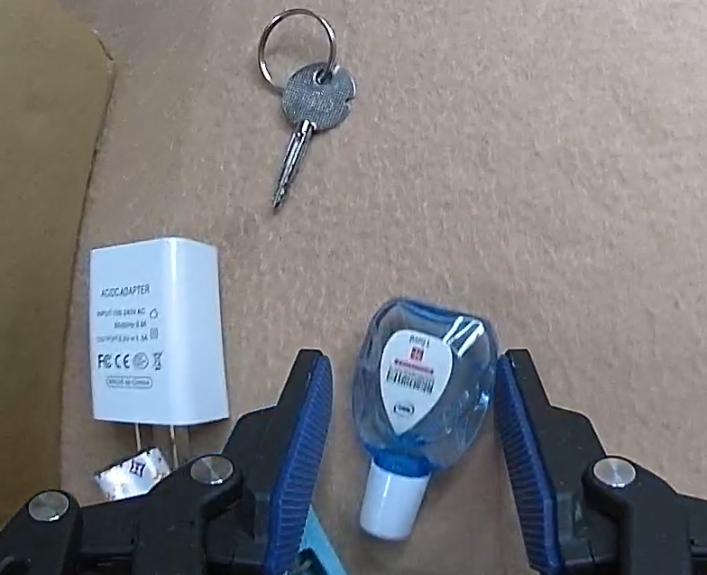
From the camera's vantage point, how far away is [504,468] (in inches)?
4.90

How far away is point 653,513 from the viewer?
0.213ft

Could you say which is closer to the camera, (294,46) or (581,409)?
(581,409)

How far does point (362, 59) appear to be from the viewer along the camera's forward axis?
14.7 cm

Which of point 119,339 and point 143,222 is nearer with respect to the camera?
point 119,339

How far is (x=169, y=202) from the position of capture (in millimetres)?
162

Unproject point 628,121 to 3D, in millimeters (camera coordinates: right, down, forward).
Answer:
(68, -40, 122)

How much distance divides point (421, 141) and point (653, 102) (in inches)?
2.42

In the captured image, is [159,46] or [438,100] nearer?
[438,100]

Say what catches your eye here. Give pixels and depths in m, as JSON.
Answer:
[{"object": "charger", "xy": [157, 338], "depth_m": 0.132}, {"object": "small bottle", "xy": [424, 387], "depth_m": 0.114}]

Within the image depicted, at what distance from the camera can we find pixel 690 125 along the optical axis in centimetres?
11.6

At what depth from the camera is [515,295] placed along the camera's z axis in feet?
0.419

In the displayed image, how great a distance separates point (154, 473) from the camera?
0.425 feet

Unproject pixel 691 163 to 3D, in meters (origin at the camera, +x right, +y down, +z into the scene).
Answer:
(0.082, -0.029, 0.116)

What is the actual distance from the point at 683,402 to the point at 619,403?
0.016m

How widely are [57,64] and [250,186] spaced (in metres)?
0.075

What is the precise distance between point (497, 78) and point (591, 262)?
54 millimetres

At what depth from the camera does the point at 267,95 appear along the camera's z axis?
15.6 cm
